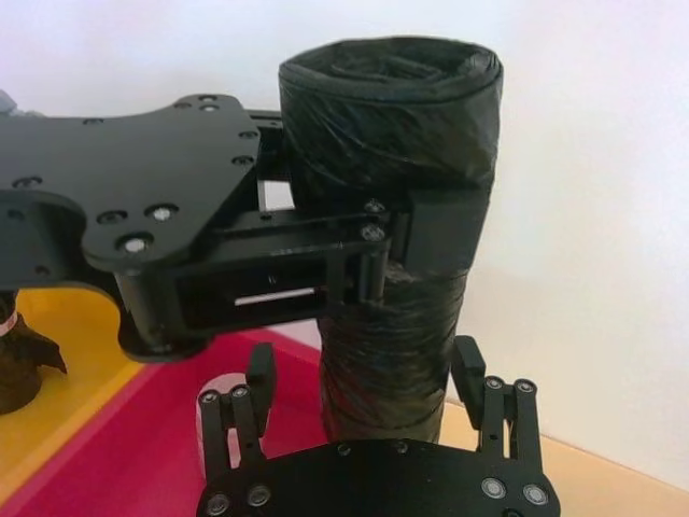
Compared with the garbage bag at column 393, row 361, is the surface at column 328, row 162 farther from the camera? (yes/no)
No.
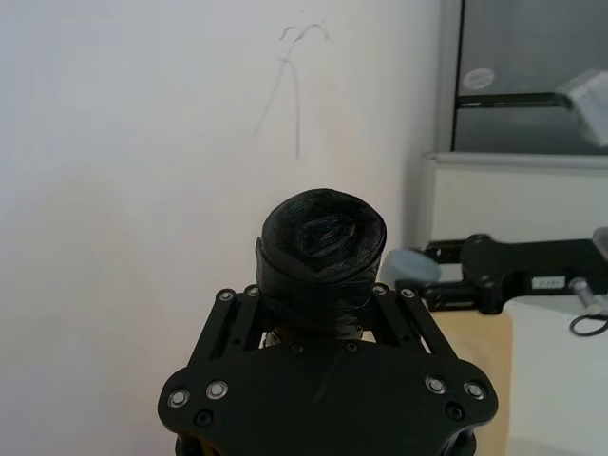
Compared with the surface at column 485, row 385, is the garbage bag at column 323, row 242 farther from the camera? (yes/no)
Yes.
